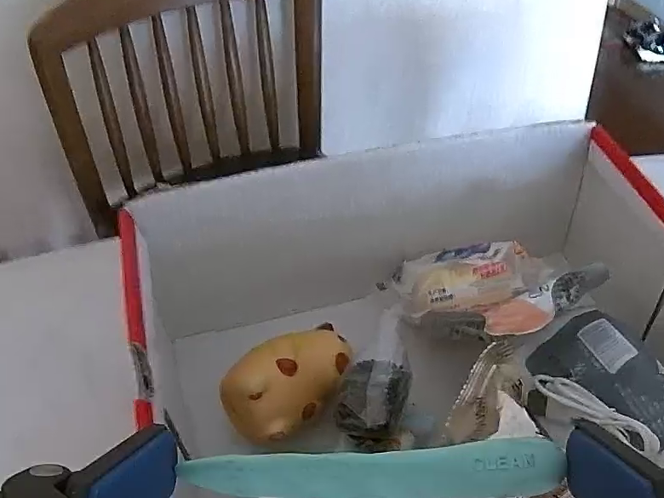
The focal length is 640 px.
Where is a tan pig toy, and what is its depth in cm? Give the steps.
Pixel: (285, 385)
Edge pixels: (229, 422), (345, 340)
Apparent span = √((345 - 229)² + (422 - 340)²) = 142 px
True span ≈ 7.4 cm
Depth = focal length · true span / apparent span = 640 · 7.4 / 142 = 33.4 cm
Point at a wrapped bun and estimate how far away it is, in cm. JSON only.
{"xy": [467, 278], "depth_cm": 33.7}
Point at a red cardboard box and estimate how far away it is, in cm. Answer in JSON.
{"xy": [633, 180], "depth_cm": 33.4}
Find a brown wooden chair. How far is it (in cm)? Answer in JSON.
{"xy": [191, 70], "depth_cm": 95.5}
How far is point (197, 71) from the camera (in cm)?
95.4
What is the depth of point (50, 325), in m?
0.385
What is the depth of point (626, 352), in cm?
30.7
